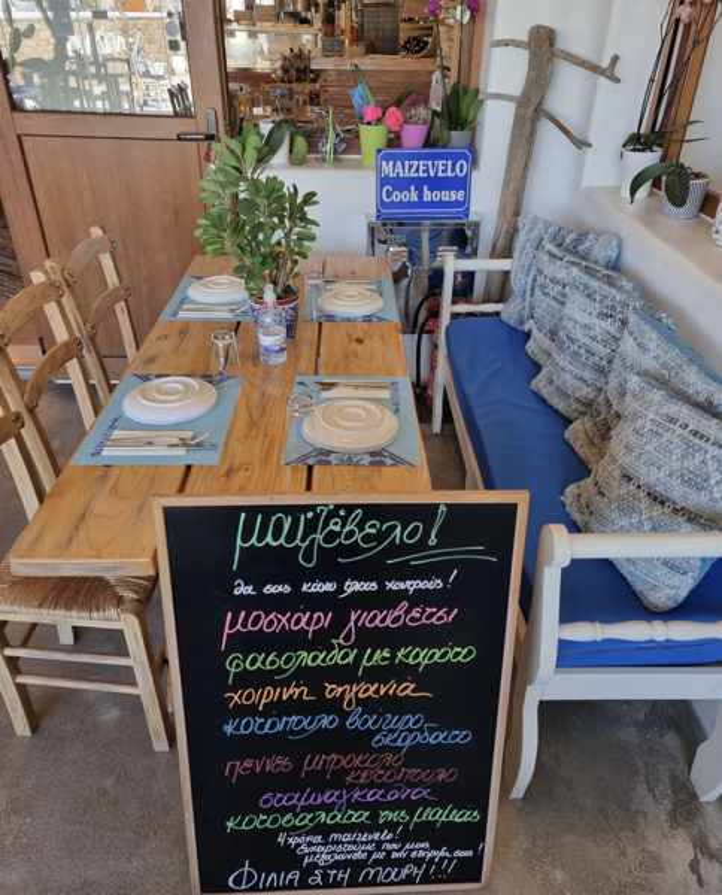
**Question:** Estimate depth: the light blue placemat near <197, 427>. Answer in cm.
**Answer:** Somewhere near 244.9 centimeters.

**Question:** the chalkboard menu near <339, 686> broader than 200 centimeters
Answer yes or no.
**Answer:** No.

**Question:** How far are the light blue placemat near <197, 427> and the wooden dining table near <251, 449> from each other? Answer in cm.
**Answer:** I get 17.2 centimeters.

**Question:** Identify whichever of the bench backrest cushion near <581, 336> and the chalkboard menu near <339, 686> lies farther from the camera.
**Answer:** The bench backrest cushion.

